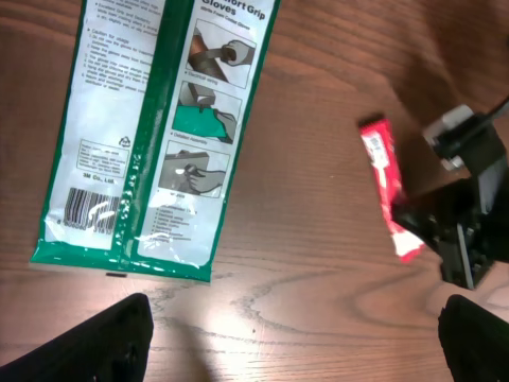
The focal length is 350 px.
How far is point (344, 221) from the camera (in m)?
0.352
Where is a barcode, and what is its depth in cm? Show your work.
Location: (91, 207)
Opposite edges: (87, 230), (94, 193)
Size in the image = √((94 − 87)² + (230 − 193)²) = 38 px
True size ≈ 3.0 cm
Distance = focal length × true size / size in the image = 350 × 3.0 / 38 = 27.6 cm
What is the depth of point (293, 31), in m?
0.298
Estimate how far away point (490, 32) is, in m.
0.357
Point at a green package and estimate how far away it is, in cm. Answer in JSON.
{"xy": [169, 54], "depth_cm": 25.9}
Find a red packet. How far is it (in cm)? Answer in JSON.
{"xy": [376, 132], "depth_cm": 33.8}
